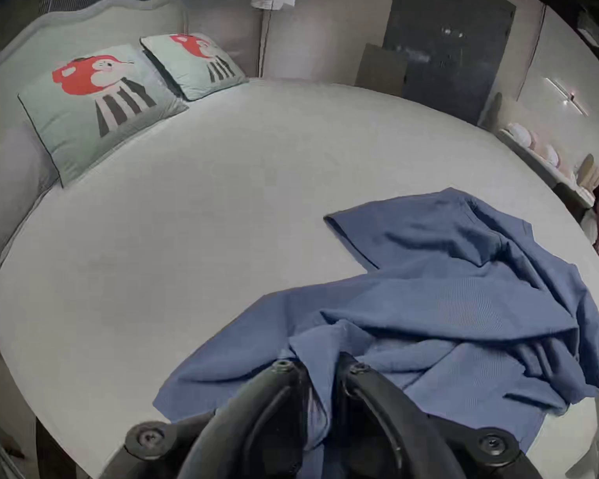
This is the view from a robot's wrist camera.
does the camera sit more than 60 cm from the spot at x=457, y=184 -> No
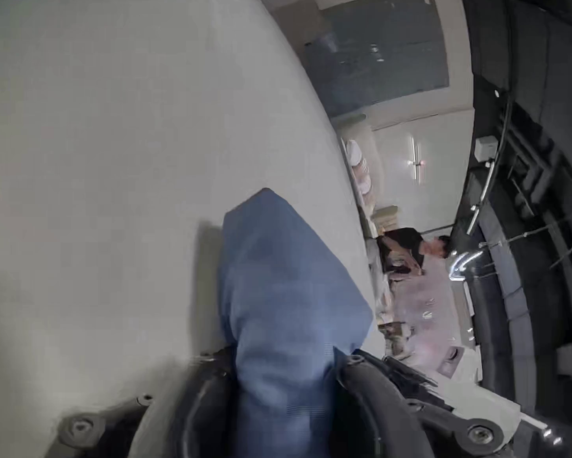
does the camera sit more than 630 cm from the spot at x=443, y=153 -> No
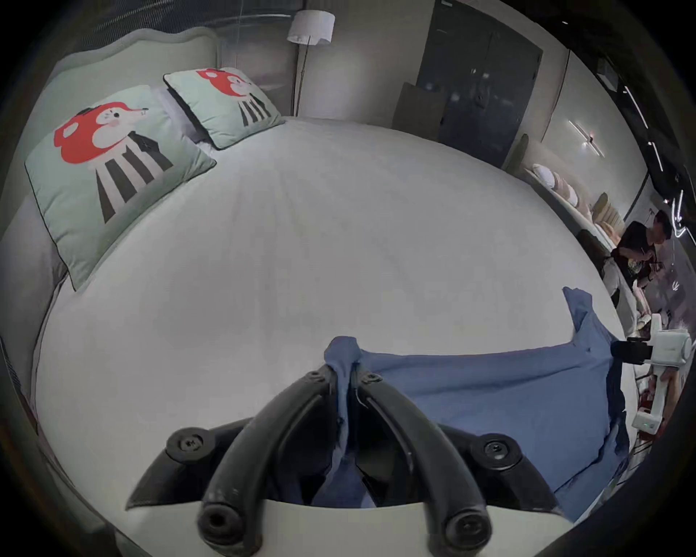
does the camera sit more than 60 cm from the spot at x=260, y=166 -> No
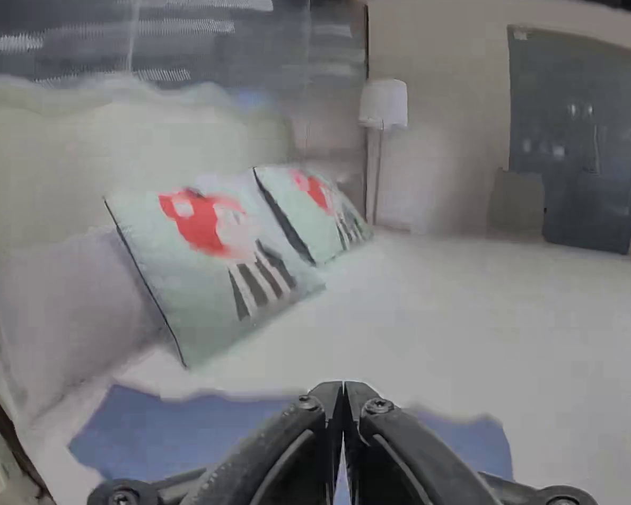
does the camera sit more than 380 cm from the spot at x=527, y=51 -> No
